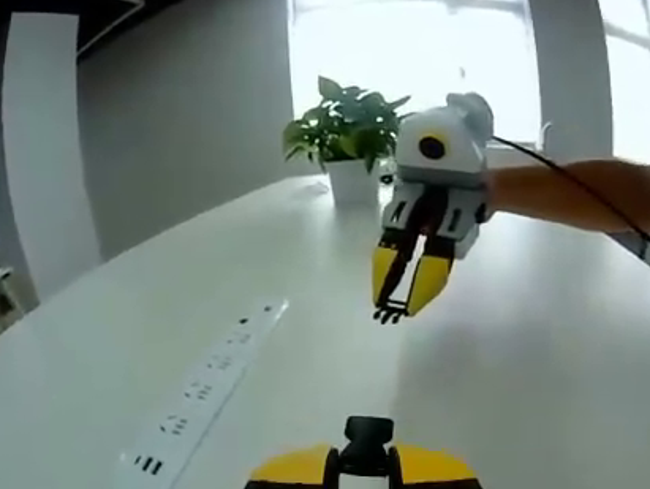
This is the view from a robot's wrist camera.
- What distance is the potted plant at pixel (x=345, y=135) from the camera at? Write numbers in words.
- Thirty-two inches.
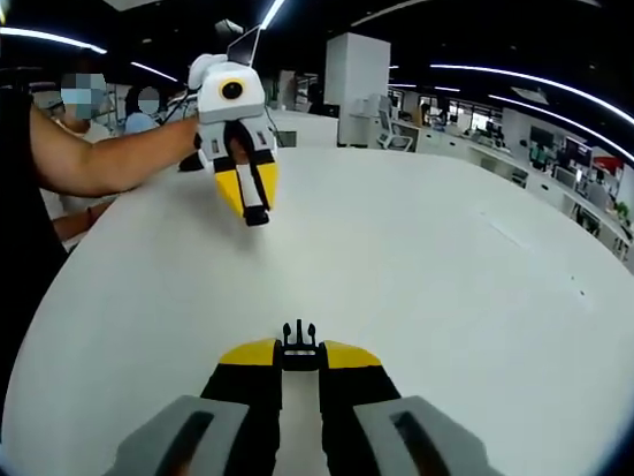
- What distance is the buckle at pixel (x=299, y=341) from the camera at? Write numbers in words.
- Five inches.
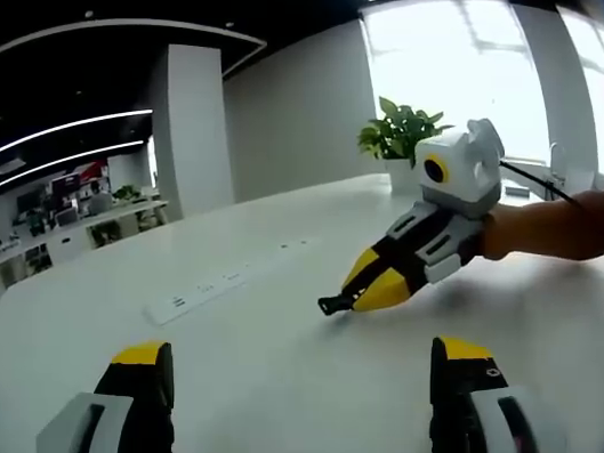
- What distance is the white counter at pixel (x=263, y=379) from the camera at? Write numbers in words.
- Six inches.
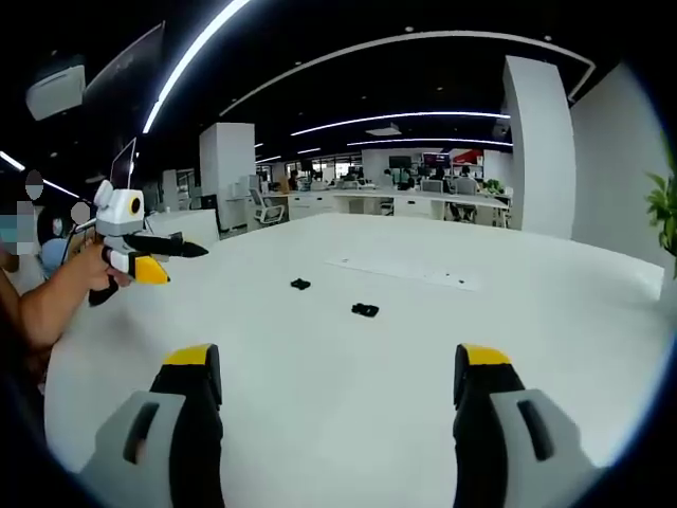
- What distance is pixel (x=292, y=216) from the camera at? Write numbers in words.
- One hundred twenty-one inches.
